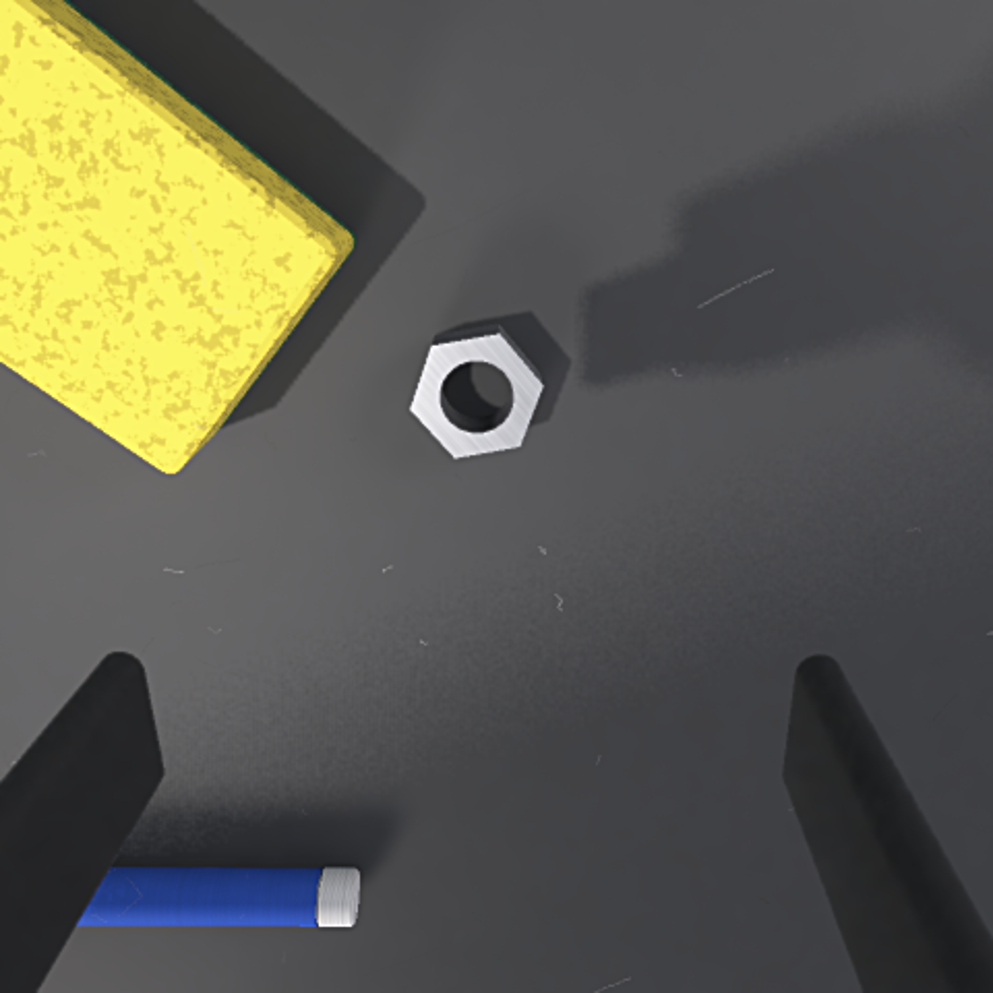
Operator: Which way is the sponge from the hand, and how far along each of the hand's axes in mm? Digits only. Positive means left and up and forward.
Robot: +94, +60, +102
Operator: What is the lateral distance, with direction, from the gripper tips to the marker in mm? Digits only. Positive means left.
Robot: +95
Operator: How far is the marker in front of your fingers, counting only the direction they point in mm? Digits only.
Robot: 120
Operator: How much should the claw move across and up or down to aim at the surface at (11, 92) in mm? Digits only. Use signs: + is left and up.
Robot: +104, +85
Operator: Sighting down the gripper, is the surface at (418, 466) within 50 millimeters of that line?
Robot: yes
Operator: Is the surface at (367, 545) on the gripper's right or left side?
Robot: left
Operator: How far should I advance the hand so its fingertips are level with the nut located at (485, 427) in mm? Digits only.
Robot: 135
